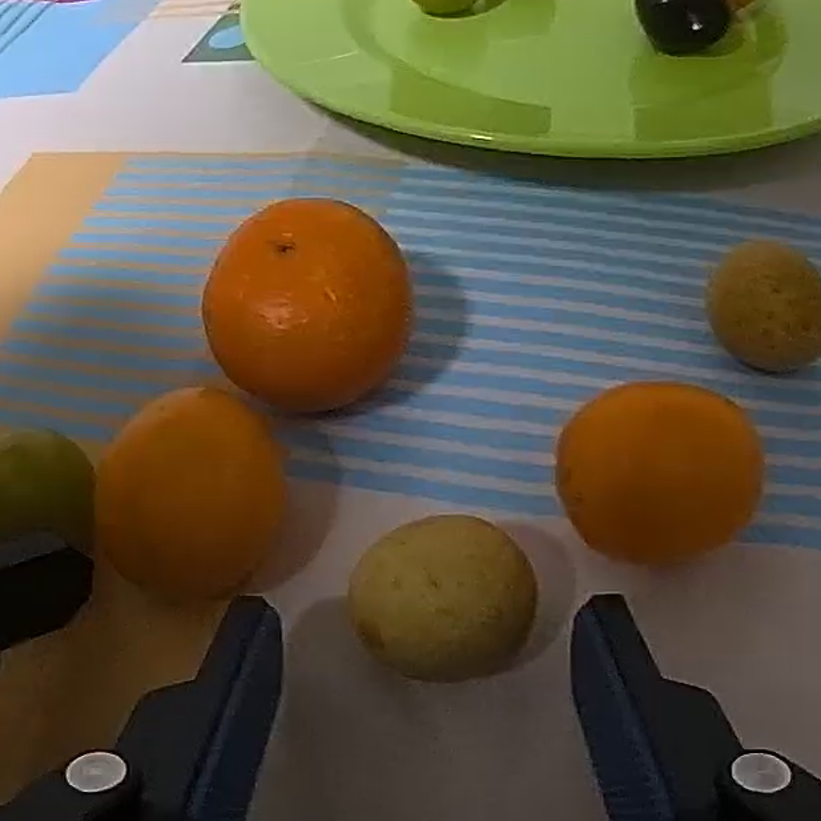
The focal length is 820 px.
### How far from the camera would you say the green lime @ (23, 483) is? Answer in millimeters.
132 mm

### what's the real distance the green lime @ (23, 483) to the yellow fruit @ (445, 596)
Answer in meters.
0.08 m

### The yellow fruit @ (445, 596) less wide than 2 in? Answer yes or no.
yes

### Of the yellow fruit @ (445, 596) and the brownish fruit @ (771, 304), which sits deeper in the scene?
the brownish fruit

